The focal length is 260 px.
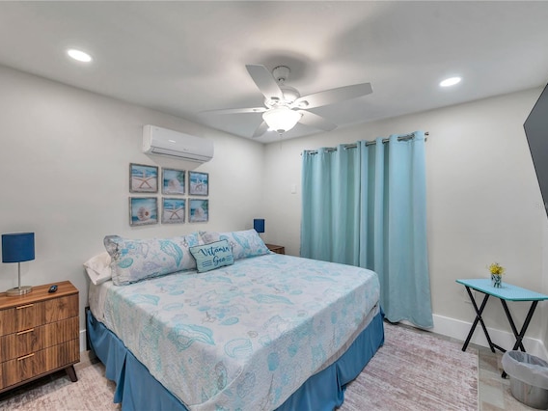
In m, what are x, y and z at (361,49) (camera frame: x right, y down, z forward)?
(0.60, -1.09, 1.84)

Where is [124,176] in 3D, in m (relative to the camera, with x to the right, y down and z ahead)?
(-1.60, -0.32, 2.69)

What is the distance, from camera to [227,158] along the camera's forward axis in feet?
12.6

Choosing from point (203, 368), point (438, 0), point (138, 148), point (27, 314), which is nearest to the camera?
point (203, 368)

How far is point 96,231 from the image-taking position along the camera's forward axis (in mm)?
2489

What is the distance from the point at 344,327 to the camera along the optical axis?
1.90m

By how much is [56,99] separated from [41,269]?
1.51 metres

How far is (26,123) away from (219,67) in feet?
5.58

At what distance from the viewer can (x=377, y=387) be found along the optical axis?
6.71 ft

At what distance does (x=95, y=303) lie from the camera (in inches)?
88.2

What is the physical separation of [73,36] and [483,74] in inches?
121

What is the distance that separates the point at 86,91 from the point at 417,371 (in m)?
3.93

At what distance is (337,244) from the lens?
3.57m

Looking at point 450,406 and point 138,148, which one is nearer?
point 450,406

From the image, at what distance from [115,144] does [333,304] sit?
8.48 feet

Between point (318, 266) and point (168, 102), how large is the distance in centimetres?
237

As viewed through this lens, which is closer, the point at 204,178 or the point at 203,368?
the point at 203,368

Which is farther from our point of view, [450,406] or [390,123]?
[390,123]

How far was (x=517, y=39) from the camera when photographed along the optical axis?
1.77m

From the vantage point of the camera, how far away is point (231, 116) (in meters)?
3.13

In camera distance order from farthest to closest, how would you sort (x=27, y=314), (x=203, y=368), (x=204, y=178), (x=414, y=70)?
(x=204, y=178) > (x=414, y=70) > (x=27, y=314) > (x=203, y=368)

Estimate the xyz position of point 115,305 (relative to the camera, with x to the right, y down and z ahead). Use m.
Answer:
(-1.22, 0.76, 1.92)

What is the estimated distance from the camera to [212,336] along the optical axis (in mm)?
1331
